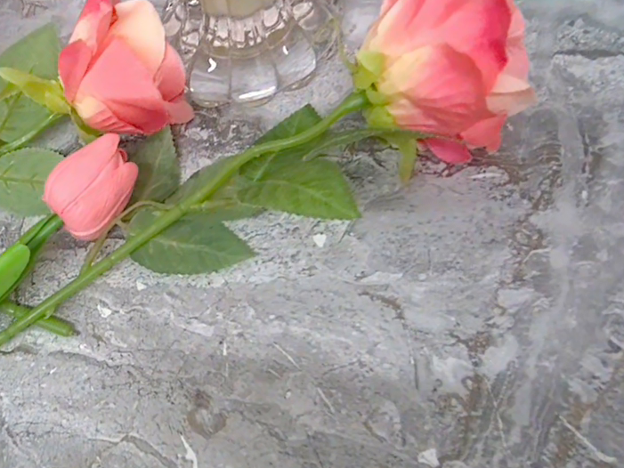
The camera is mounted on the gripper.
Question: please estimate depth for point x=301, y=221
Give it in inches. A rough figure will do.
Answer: I'd estimate 11 inches.

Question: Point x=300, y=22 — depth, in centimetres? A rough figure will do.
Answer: 30 centimetres from the camera.

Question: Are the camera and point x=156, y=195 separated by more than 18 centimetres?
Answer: Yes

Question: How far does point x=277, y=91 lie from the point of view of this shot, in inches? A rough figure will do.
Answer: Point x=277, y=91 sits about 12 inches away.

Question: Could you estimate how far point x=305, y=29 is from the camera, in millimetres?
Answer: Close to 306 millimetres.

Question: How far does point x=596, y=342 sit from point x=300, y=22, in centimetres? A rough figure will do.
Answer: approx 17 centimetres

